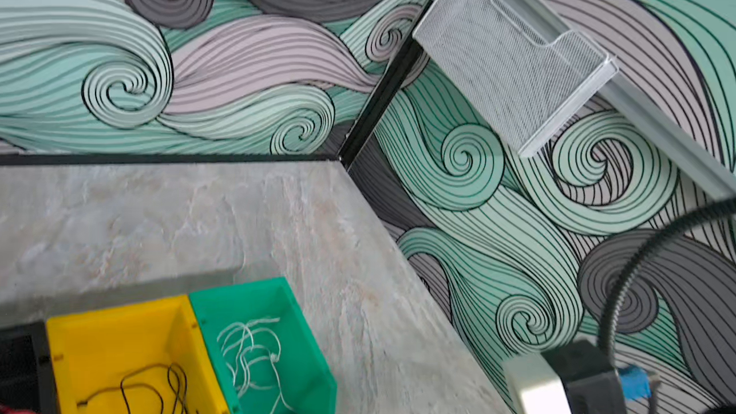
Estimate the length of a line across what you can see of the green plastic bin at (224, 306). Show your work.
Real size ≈ 11.8 cm
Edges: (221, 389), (327, 364)
Size in the image = √((327 - 221)² + (389 - 364)²) = 109 px
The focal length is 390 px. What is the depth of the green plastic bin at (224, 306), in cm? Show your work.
Depth = focal length · real size / size in the image = 390 · 11.8 / 109 = 42.2 cm
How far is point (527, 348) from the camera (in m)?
0.698
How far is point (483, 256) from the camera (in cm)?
73.1
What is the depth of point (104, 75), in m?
0.510
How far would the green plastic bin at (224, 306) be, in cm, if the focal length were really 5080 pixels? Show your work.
Depth = focal length · real size / size in the image = 5080 · 11.8 / 109 = 549.9 cm
